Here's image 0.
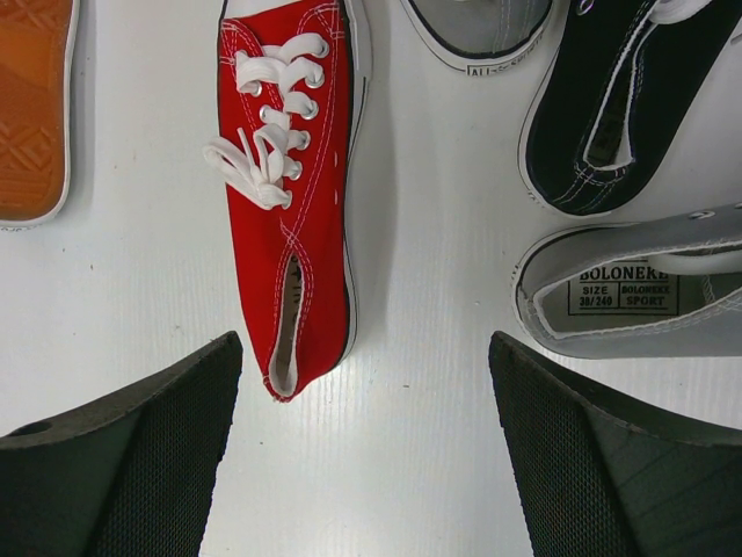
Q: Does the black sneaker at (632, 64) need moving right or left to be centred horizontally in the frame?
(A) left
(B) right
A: (A)
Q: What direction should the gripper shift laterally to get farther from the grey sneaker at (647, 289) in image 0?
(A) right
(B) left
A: (B)
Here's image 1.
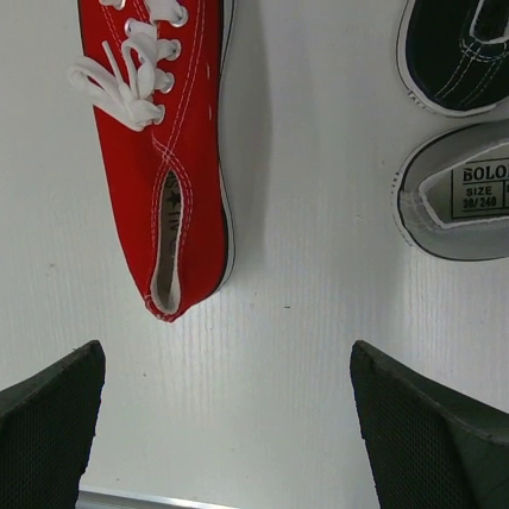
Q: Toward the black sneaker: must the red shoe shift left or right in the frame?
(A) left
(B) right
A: (B)
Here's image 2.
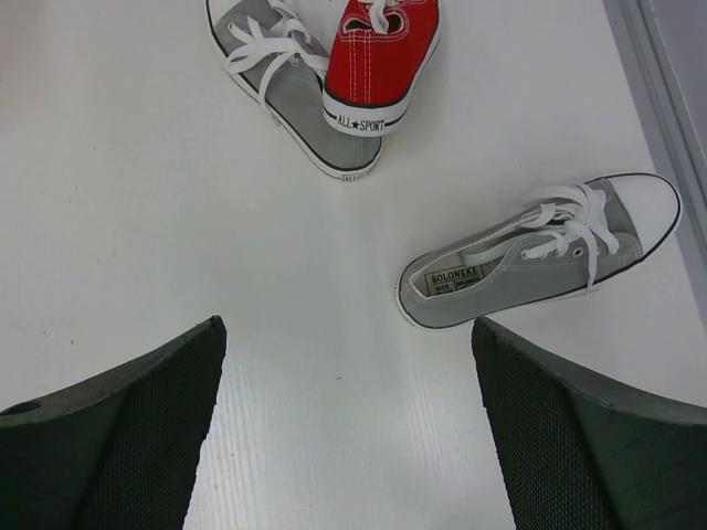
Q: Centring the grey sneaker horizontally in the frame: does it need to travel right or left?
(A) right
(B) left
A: (B)
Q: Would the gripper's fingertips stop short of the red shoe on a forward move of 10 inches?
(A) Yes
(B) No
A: (B)
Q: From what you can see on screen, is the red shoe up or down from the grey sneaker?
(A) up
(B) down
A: (A)
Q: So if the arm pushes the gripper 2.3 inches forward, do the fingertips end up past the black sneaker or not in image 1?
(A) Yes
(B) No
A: (B)
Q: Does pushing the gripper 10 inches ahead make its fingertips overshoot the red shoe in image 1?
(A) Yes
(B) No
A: (A)
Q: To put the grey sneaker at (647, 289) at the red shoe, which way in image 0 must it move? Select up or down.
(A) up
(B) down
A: (A)
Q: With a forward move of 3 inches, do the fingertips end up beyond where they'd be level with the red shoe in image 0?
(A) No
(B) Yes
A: (A)
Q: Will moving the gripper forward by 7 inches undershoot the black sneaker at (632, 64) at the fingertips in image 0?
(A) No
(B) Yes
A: (A)
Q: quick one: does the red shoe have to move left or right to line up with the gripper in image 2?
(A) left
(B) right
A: (A)
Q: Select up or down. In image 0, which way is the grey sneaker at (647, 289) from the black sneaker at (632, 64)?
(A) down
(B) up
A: (A)
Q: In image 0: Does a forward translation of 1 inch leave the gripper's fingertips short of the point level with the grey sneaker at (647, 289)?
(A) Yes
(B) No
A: (A)
